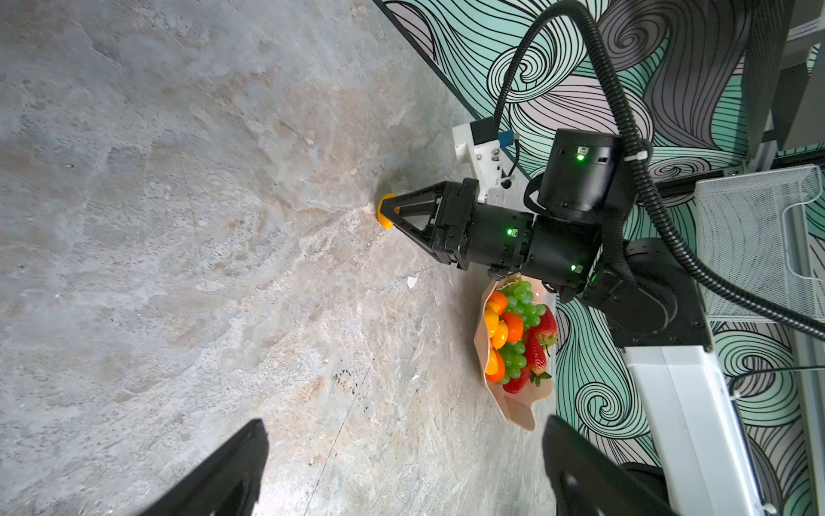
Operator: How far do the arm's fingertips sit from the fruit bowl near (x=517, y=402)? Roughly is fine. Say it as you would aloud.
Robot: Forty-three centimetres.
